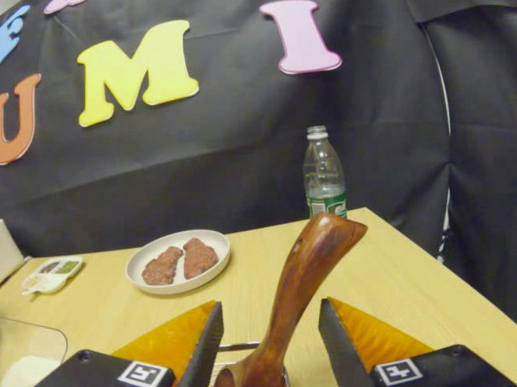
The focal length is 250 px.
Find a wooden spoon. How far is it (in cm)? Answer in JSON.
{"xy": [304, 287], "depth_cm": 10.1}
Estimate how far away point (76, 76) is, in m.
0.483
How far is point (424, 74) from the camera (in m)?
0.552
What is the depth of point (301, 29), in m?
0.501
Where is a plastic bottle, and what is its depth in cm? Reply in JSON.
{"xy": [324, 175], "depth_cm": 34.7}
